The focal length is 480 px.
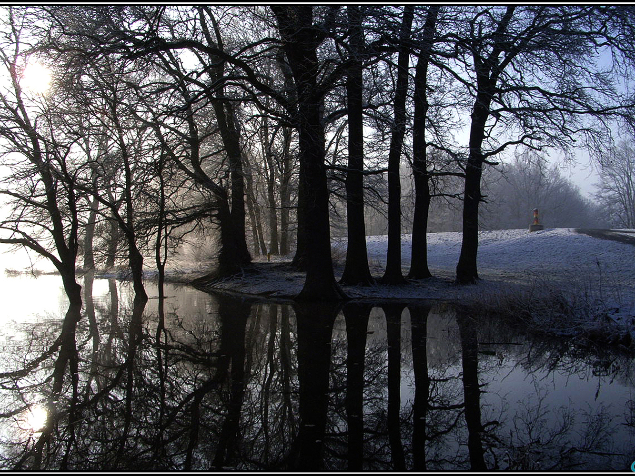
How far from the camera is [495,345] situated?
783 cm

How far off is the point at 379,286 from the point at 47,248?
10349mm

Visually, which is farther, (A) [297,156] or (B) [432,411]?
(A) [297,156]

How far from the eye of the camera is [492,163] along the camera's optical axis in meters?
14.8

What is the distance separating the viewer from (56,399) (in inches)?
221

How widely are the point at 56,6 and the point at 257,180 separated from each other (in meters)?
10.6

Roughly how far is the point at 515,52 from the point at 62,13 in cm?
990

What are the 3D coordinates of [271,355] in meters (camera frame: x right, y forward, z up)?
(-0.70, 7.33, -1.80)

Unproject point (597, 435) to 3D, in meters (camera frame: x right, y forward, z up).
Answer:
(2.47, 4.16, -1.74)

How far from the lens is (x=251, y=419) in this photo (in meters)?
4.66

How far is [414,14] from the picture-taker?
9928 millimetres

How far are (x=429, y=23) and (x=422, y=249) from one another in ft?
29.4

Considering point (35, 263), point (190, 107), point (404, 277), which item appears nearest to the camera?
point (190, 107)

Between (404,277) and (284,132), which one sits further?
(404,277)

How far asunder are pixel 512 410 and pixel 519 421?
0.29 m

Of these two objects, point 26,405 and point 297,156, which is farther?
point 297,156

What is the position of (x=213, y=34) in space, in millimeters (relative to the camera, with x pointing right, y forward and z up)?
(-4609, 21282, 9030)

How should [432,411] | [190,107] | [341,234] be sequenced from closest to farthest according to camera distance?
[432,411] → [190,107] → [341,234]

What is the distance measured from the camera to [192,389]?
5767 millimetres

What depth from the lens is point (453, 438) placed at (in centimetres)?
417

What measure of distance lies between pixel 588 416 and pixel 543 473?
1.48m

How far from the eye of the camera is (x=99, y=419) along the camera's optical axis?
16.0ft

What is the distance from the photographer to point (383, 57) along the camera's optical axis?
34.3ft
